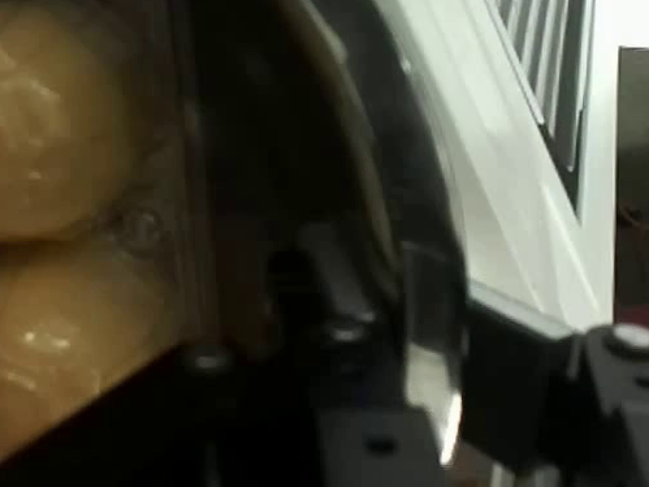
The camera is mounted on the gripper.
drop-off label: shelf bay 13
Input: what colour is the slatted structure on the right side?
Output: it's mostly white, with greyish slats.
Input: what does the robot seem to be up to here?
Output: probably handling a packaged item
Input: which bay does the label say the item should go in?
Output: bay 13
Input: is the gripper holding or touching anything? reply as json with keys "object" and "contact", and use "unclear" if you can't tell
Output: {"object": "shiny wrapped item with rounded lumps", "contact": "unclear"}
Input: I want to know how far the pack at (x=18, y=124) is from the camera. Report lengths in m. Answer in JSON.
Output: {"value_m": 0.157}
